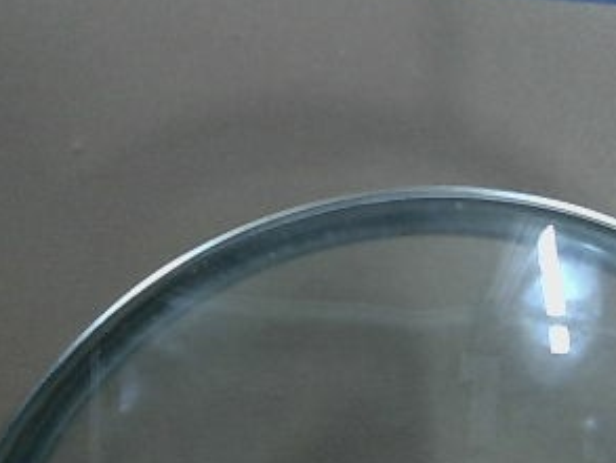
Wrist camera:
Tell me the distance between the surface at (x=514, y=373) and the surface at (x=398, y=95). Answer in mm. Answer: 65 millimetres
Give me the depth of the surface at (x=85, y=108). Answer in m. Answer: 0.212 metres
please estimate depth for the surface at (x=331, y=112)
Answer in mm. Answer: 211 millimetres
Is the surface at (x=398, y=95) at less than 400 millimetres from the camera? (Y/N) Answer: Y
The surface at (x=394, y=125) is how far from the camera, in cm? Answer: 21.1 centimetres
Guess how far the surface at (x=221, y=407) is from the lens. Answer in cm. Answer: 20.7 centimetres
